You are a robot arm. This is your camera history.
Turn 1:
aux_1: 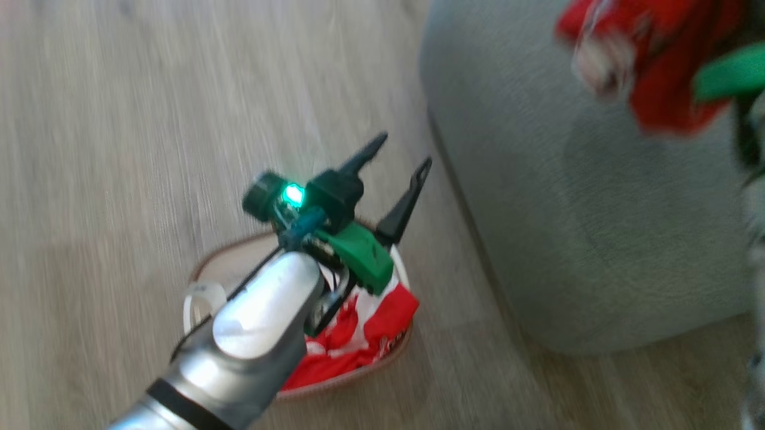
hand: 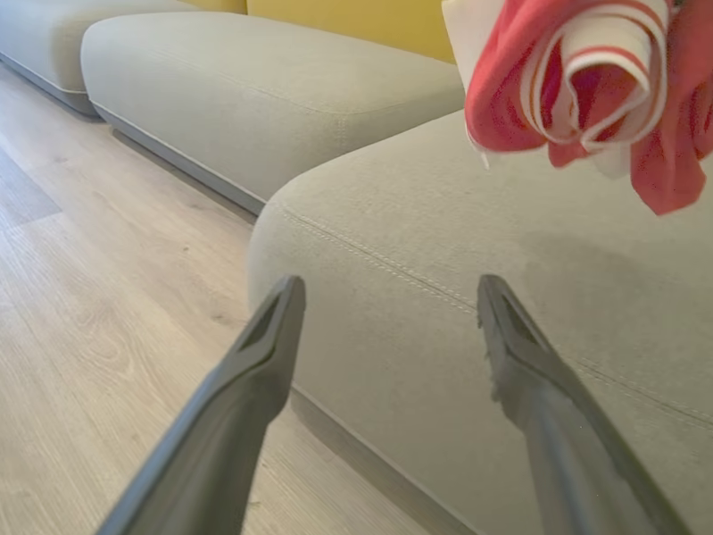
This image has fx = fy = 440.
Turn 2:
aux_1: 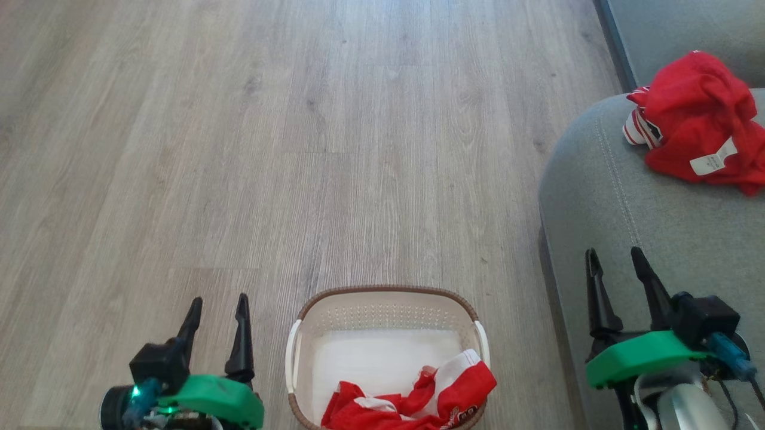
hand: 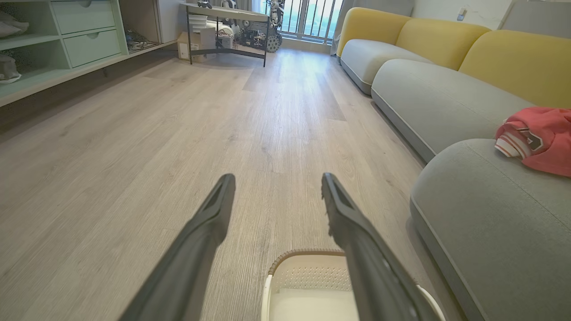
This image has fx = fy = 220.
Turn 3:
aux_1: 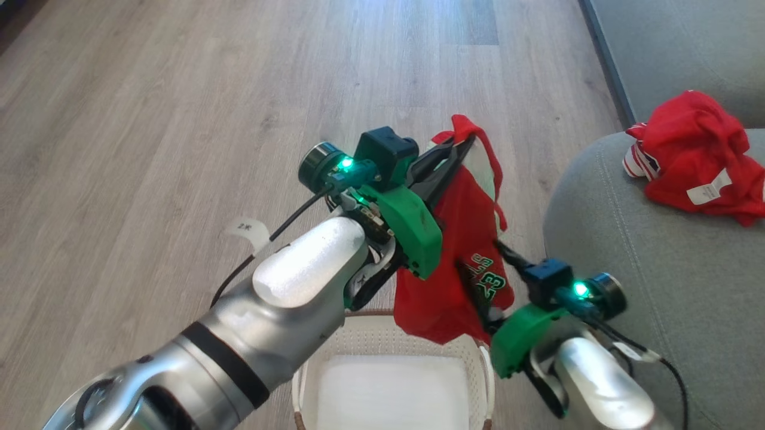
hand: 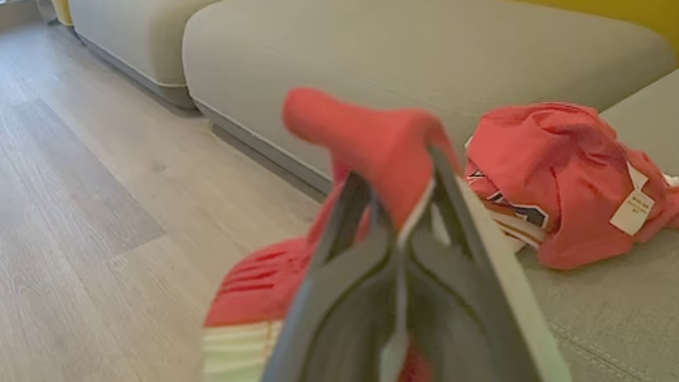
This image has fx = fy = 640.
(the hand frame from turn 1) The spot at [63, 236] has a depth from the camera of 100cm.
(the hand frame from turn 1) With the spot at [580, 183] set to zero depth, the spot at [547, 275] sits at -10cm.
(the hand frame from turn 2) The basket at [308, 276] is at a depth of 46cm.
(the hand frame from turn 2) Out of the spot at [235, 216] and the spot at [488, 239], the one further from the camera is the spot at [235, 216].
